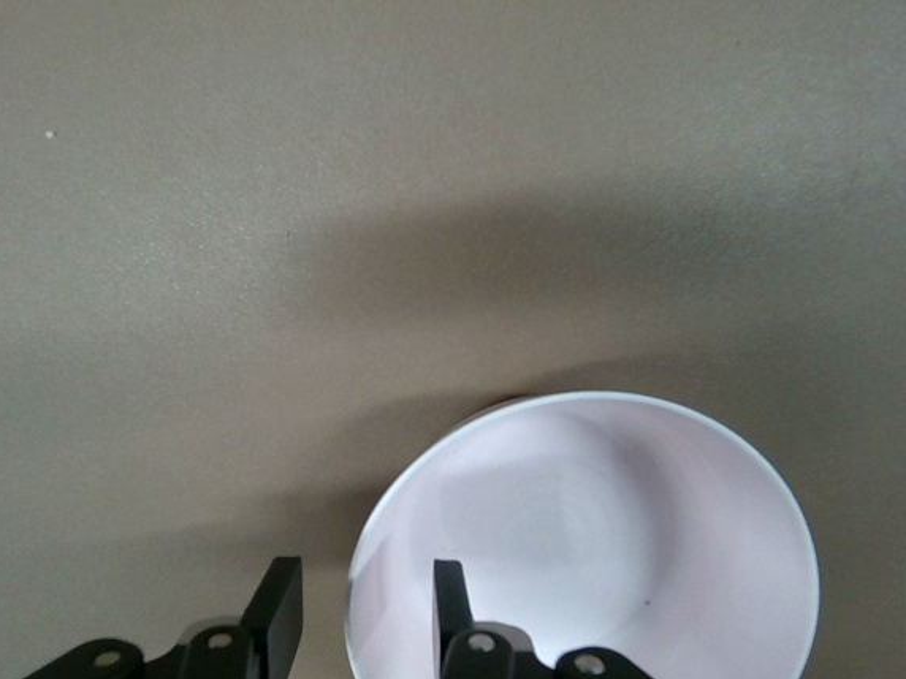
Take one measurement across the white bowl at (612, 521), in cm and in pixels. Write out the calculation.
Real size ~ 11.6 cm
Opposite edges: (350, 578), (816, 565)
Size in pixels = sqrt((816 - 350)**2 + (578 - 565)**2) = 466 px
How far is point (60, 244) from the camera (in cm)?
18.0
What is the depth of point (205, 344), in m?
0.186
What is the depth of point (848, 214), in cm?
17.6
